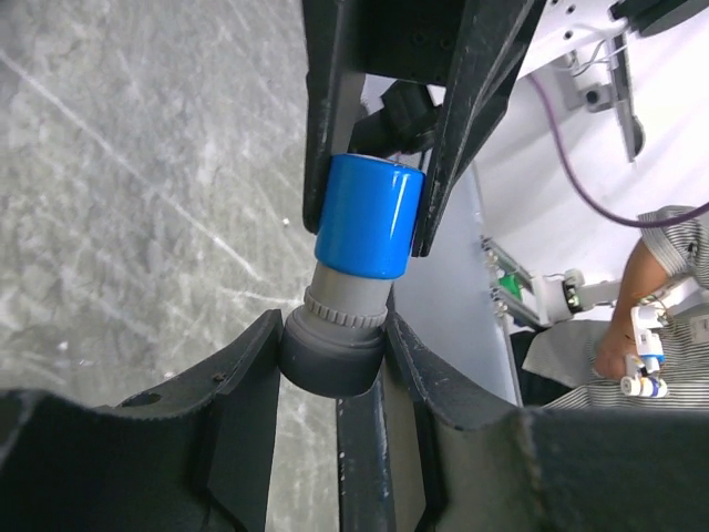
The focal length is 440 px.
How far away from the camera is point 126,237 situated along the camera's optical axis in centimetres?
31.4

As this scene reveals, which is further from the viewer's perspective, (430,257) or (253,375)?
(430,257)

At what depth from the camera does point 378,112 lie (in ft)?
1.827

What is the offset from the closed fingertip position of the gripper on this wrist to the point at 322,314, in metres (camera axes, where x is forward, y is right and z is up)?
(-0.027, -0.003, 0.005)

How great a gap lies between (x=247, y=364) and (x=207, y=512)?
0.030m

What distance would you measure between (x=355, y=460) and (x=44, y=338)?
30.0 centimetres

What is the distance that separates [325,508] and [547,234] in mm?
1492

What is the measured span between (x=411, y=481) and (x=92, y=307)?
27.6 cm

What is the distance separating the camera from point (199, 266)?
357mm

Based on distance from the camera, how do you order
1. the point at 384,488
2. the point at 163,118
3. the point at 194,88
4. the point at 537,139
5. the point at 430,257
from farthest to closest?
the point at 537,139 → the point at 430,257 → the point at 384,488 → the point at 194,88 → the point at 163,118

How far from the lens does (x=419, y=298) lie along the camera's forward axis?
25.57 inches

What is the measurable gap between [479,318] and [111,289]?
0.674 m

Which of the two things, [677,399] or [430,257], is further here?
[677,399]

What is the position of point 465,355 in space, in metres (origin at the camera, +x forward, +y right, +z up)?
(0.724, 0.188, -0.144)

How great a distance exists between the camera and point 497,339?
87.1 centimetres

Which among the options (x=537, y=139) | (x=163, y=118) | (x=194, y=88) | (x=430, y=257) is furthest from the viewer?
(x=537, y=139)

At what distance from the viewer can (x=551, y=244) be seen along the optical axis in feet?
5.459

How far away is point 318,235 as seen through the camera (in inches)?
4.89

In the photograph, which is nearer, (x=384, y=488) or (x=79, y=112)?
(x=79, y=112)

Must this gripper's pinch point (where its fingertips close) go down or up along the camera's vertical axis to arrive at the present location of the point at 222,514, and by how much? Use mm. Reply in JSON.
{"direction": "down", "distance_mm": 26}

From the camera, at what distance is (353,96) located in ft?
0.462

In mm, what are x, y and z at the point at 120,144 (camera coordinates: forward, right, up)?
(332, -180, 96)

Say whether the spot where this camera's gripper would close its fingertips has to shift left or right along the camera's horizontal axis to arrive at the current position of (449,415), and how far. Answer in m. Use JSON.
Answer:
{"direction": "right", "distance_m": 0.020}

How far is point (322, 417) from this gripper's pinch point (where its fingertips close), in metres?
0.300

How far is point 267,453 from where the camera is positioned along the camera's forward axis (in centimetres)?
11.5

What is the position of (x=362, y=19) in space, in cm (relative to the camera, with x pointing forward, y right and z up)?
(13.1, 0.3, 7.6)

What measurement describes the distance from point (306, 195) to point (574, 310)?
3.721 ft
